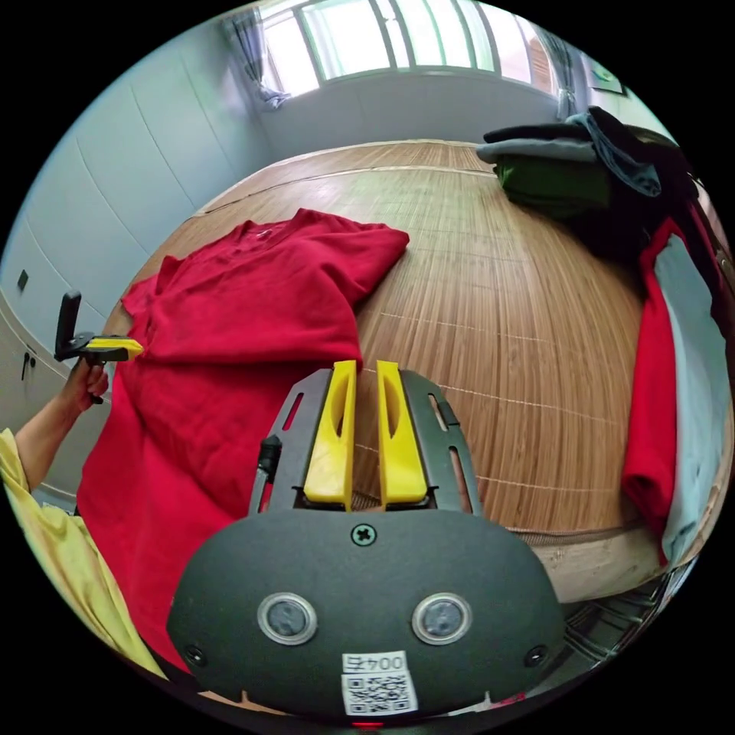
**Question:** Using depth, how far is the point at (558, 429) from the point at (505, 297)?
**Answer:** 14.4 centimetres

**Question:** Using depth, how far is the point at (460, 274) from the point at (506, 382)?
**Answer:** 14.0 centimetres

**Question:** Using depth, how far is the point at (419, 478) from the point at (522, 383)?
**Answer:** 14.5 centimetres

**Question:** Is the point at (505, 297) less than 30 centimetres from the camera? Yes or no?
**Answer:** yes

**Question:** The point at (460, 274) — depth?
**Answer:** 22.3 centimetres

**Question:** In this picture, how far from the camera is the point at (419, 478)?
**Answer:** 6.4 centimetres

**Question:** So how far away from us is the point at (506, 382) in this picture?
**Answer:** 15.7 centimetres

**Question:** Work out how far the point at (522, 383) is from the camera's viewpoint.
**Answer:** 15.3 centimetres

